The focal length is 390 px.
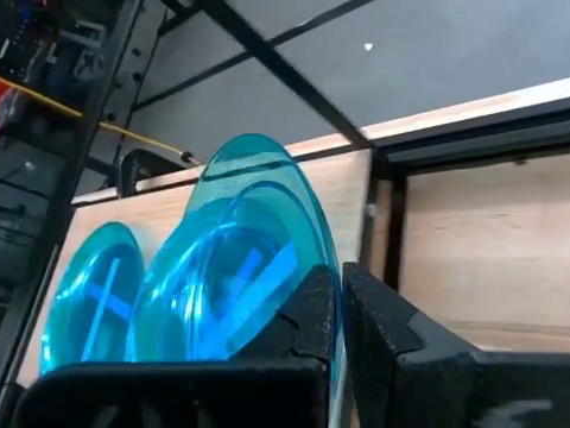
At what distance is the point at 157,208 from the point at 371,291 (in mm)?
296

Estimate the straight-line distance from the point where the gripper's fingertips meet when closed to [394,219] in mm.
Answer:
141

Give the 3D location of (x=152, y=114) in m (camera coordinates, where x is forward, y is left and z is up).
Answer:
(2.839, 0.960, 0.721)

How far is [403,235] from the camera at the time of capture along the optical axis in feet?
0.756

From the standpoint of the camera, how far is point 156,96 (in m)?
2.911

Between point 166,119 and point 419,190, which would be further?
point 166,119

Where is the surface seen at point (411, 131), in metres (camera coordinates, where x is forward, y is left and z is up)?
(0.230, -0.077, 0.050)

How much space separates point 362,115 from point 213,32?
163.4 cm

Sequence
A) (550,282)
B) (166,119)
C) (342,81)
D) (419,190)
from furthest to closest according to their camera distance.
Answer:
1. (166,119)
2. (342,81)
3. (419,190)
4. (550,282)

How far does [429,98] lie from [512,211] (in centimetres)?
124.8

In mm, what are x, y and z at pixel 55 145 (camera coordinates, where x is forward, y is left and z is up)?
(2570, 1503, 448)

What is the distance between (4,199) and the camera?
3.086 m

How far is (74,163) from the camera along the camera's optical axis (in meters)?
0.097

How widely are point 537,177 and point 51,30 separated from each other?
230.7cm

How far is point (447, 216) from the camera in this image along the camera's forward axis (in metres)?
0.216

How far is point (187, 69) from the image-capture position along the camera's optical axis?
2716mm

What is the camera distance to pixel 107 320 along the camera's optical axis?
331 millimetres

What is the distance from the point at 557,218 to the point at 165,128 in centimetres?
267.7

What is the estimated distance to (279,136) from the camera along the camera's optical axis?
178.1 cm

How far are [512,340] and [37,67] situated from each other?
2.273 m

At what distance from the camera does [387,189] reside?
0.818 feet

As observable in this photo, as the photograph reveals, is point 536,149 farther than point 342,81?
No

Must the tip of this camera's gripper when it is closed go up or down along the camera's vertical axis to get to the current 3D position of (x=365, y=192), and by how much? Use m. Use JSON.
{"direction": "up", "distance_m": 0.031}

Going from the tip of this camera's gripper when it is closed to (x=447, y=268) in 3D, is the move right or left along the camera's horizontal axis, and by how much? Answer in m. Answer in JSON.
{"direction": "right", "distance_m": 0.074}

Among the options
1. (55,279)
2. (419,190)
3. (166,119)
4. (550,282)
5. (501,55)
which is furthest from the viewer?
(166,119)

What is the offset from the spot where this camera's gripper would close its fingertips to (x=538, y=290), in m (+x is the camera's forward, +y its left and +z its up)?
(0.067, -0.104, -0.017)

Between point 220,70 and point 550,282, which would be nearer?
point 550,282
